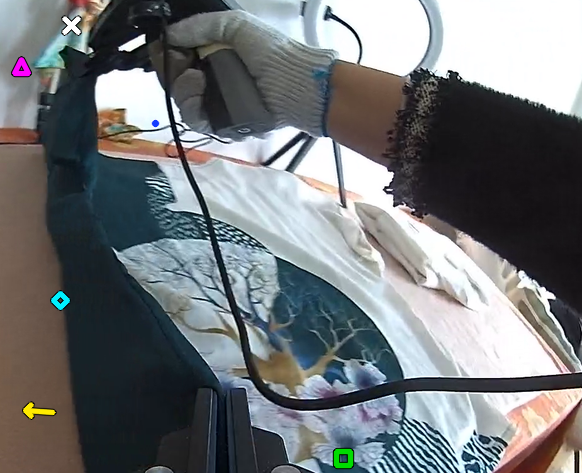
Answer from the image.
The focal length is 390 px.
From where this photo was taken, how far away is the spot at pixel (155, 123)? 25.1 inches
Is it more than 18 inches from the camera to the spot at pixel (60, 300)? no
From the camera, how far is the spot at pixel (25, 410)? 6.3 inches
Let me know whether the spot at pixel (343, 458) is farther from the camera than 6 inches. yes
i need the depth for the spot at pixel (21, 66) 18.5 inches
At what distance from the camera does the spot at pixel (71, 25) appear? 16.6 inches
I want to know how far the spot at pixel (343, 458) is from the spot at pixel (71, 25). 23.3 inches
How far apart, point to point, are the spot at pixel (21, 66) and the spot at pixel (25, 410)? 22.3 inches
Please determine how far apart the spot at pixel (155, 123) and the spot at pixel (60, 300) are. 18.4 inches
